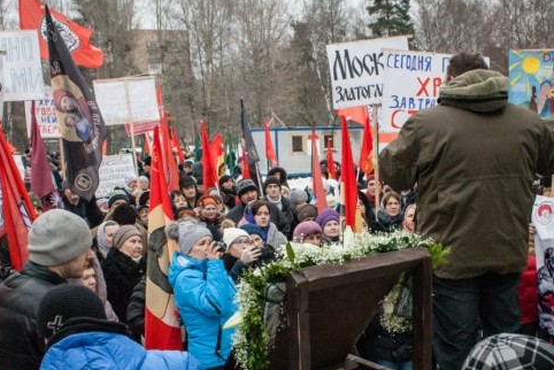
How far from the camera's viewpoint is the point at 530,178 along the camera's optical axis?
3.33 m

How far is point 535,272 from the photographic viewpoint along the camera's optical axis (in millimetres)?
5328

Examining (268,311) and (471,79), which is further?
(471,79)

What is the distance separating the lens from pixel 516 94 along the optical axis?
8.86 meters

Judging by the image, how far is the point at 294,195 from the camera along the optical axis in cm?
1055

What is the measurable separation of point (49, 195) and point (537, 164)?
495cm

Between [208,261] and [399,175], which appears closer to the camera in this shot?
[399,175]

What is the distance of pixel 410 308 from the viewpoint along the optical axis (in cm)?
274

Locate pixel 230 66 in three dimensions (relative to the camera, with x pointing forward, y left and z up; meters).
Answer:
(46.43, 3.49, 8.88)

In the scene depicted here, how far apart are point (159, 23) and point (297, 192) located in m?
39.6

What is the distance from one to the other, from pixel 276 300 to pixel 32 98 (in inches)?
304

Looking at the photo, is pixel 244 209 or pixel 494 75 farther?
pixel 244 209

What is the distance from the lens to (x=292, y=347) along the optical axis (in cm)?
229

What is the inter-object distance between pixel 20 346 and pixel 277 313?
1.30 metres

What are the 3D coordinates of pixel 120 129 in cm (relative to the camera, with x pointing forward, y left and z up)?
(4362, 1112, 395)

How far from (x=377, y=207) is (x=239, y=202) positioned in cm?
268

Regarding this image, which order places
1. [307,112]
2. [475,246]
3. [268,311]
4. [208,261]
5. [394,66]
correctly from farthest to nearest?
[307,112]
[394,66]
[208,261]
[475,246]
[268,311]

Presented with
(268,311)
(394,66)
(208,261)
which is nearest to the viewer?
(268,311)

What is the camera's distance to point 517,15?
37933 mm

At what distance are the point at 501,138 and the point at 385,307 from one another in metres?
1.11

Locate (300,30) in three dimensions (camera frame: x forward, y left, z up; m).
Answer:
(54.43, -2.03, 13.44)

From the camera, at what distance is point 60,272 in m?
3.01

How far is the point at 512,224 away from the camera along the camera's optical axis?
10.6 ft
